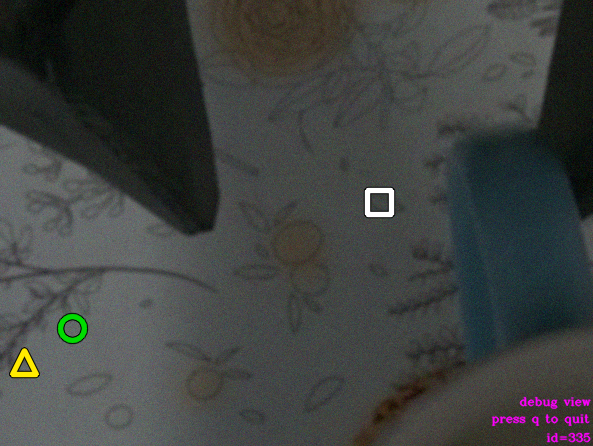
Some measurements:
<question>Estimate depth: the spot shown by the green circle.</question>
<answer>Around 21.8 cm.</answer>
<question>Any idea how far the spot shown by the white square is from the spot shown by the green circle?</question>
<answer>Around 8.4 cm.</answer>
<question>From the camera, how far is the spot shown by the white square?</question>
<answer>Around 22.0 cm.</answer>
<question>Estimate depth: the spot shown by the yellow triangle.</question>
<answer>Around 21.6 cm.</answer>
